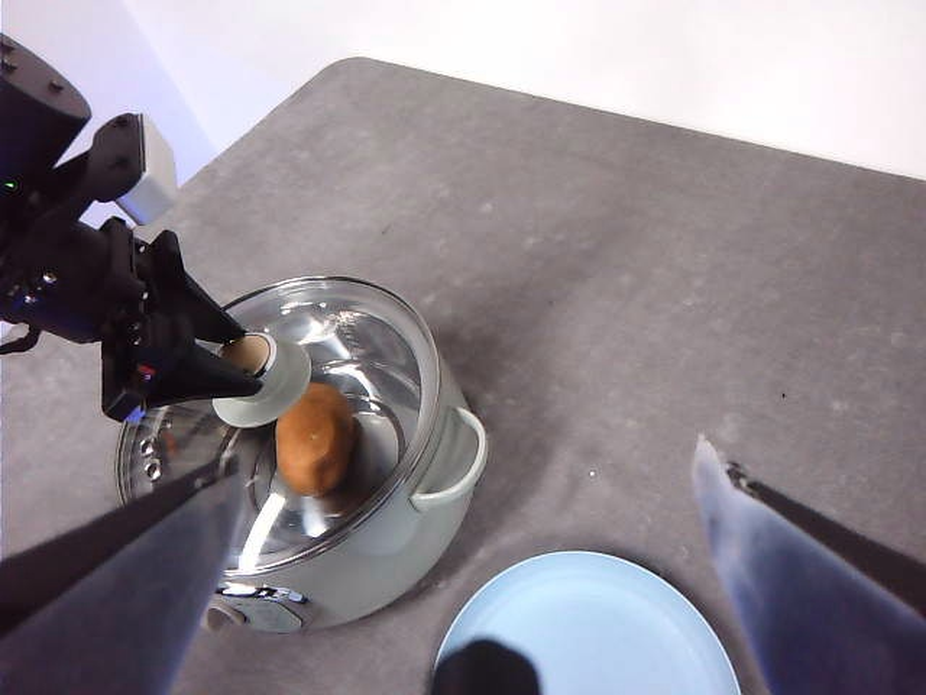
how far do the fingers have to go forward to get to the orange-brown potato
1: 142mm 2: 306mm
2
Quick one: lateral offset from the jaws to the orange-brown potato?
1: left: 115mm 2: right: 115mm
1
